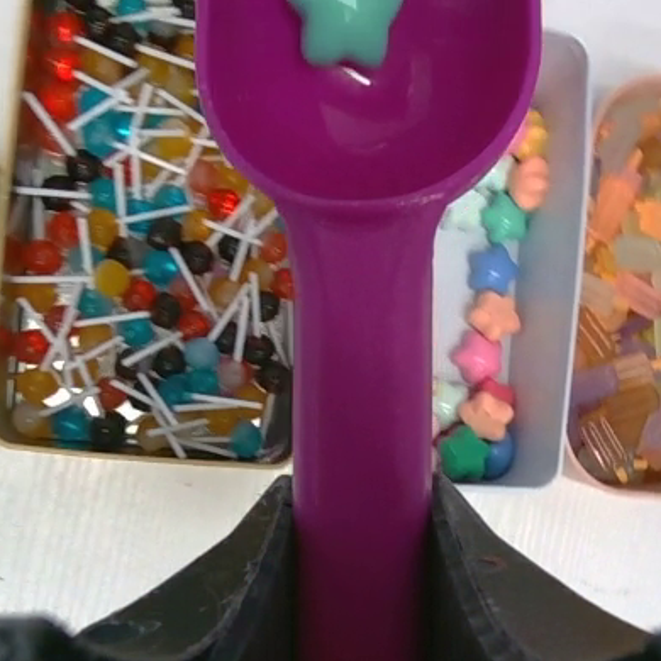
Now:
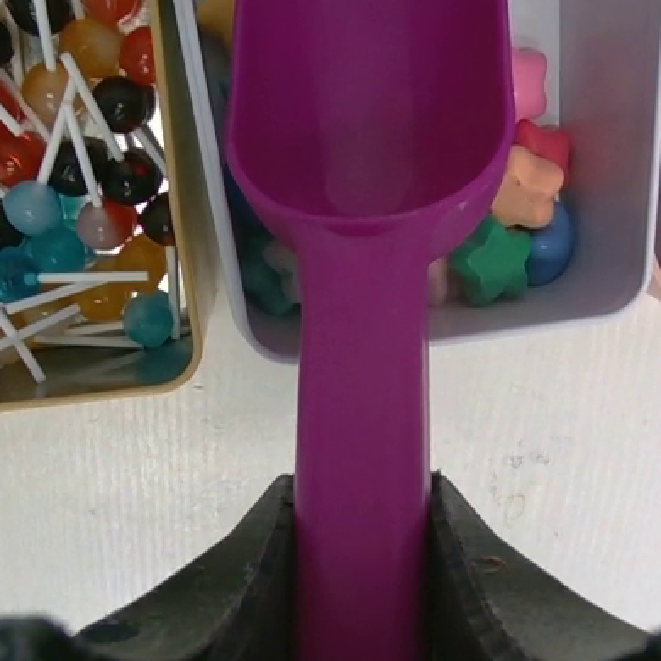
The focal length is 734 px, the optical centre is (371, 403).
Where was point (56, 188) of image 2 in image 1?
[217, 345]
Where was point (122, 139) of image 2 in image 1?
[262, 326]
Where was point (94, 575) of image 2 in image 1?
hidden
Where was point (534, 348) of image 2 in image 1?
[486, 505]
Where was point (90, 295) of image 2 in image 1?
[217, 414]
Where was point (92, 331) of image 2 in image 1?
[208, 440]
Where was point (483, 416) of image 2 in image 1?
hidden
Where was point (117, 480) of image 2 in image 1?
[185, 557]
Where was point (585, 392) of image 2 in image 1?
[517, 542]
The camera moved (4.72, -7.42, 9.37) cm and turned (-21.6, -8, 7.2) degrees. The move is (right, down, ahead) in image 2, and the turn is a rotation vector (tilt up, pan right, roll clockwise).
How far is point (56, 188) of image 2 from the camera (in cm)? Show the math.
Match in image 1: (217, 345)
Lens distortion: small
Without the rotation = (217, 345) rotated by (21.6, 8, -7.2) degrees = (287, 64)
Parallax in x = 287 - 56 = 231 px
Pixels from centre = 287 - 371 = -84 px
Depth = (focal length * move right - pixels from centre * move ahead) / parallax = (734 * 4.72 - (-84) * 9.37) / 231 = (3464.48 - (-787.08)) / 231 = 4251.56 / 231 = 18.4 cm
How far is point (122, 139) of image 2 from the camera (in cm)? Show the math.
Match in image 1: (262, 326)
Lens distortion: small
Without the rotation = (262, 326) rotated by (21.6, 8, -7.2) degrees = (331, 33)
Parallax in x = 331 - 122 = 209 px
Pixels from centre = 331 - 371 = -40 px
Depth = (focal length * move right - pixels from centre * move ahead) / parallax = (734 * 4.72 - (-40) * 9.37) / 209 = (3464.48 - (-374.8)) / 209 = 3839.28 / 209 = 18.4 cm
